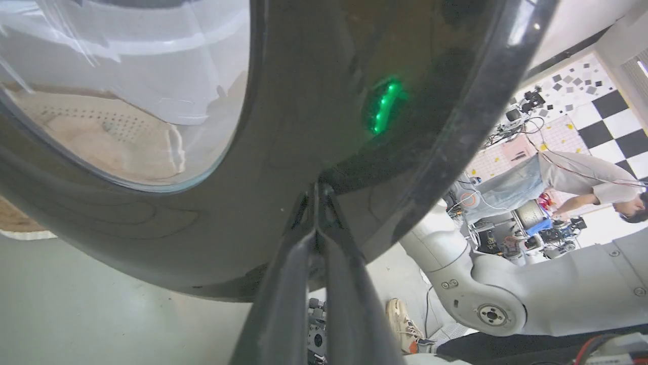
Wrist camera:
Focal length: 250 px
How far does the person at (582, 177) lie from the point of view of this shot? Answer in a sentence. The depth is 1.80m.
Now find how far the person at (582, 177) is from the surface at (539, 252). Tell me briefly. Roughly 0.77m.
What distance separates the surface at (580, 103) from the camera? Tell me briefly. Roughly 2.90m from the viewpoint.
the depth at the surface at (538, 226)? Answer in a sentence. The surface at (538, 226) sits about 2.10m away.
camera to the surface at (571, 184) distance pls
Tell me briefly. Estimated at 1.85m.
The surface at (571, 184) from the surface at (538, 226), distance? Tell me briefly. Roughly 0.45m in a straight line.
What depth does the camera see the surface at (528, 190) at? Answer in a sentence. Its depth is about 1.92m.
